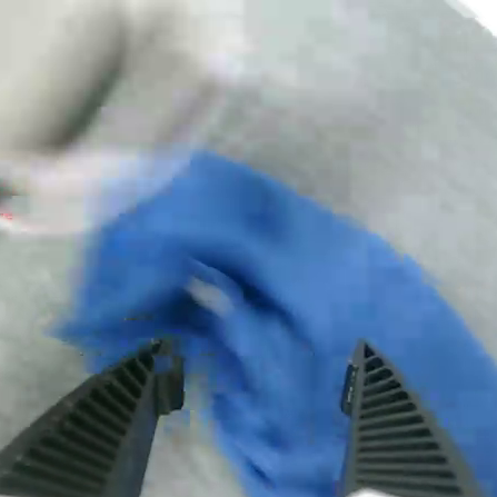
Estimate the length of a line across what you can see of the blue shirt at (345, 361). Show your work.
Physical size ≈ 14.0 cm
Endpoints: (242, 485), (422, 271)
Size in pixels = √((422 - 242)² + (485 - 271)²) = 280 px
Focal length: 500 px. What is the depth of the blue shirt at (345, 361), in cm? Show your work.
Distance = focal length · physical size / size in pixels = 500 · 14.0 / 280 = 25.0 cm
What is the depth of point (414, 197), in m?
0.27
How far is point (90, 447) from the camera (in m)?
0.09
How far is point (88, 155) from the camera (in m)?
0.25
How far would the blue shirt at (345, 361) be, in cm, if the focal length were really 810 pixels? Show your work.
Distance = focal length · physical size / size in pixels = 810 · 14.0 / 280 = 40.5 cm
